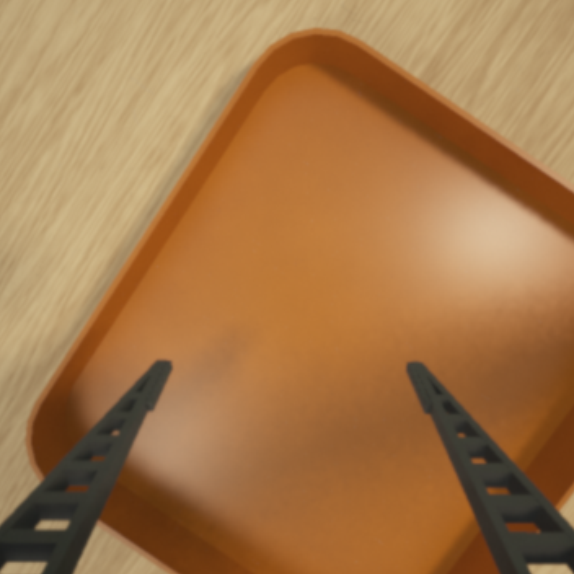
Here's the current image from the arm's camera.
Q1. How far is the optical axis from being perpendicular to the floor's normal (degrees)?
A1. Approx. 84 degrees

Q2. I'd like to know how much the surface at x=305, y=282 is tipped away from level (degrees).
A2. Approx. 0 degrees

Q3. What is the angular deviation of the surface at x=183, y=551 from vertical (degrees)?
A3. Approx. 0 degrees

